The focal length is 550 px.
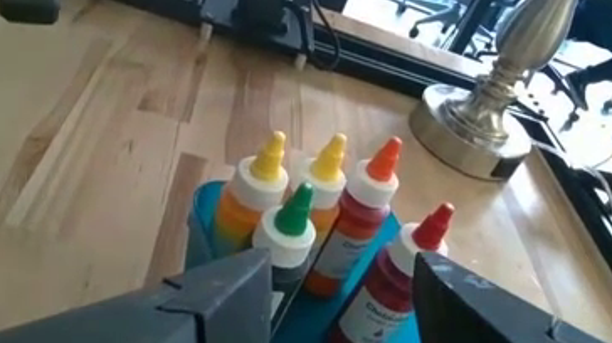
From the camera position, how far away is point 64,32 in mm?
487

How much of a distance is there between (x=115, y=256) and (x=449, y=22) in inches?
127.88

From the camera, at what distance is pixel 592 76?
2998 mm

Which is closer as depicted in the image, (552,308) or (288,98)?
(552,308)

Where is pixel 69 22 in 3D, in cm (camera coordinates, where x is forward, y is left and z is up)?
(50.1, 21.9, 13.8)

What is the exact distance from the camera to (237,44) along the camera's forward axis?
58.7 centimetres

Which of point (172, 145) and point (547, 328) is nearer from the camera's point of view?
point (547, 328)

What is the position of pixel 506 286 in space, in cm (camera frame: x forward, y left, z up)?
(43.6, -16.1, -9.2)

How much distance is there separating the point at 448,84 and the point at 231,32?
283 millimetres

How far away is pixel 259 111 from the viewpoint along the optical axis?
0.50 metres

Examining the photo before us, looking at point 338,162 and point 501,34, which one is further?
point 501,34

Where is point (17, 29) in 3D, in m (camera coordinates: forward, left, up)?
(0.465, 0.249, 0.123)

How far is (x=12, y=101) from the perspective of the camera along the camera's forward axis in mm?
394

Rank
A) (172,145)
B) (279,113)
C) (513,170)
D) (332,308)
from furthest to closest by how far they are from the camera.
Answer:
(513,170)
(279,113)
(172,145)
(332,308)

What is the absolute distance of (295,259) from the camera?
0.826 ft

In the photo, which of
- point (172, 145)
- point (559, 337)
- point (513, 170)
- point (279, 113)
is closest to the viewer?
point (559, 337)

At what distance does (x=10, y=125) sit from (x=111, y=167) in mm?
76

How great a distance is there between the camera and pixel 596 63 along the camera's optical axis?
3021 millimetres

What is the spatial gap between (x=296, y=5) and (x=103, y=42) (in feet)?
0.68

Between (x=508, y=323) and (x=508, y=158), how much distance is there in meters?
0.51

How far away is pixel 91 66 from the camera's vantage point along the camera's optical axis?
0.46m

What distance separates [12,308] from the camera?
27.7 centimetres

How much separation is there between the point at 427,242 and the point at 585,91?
3293mm
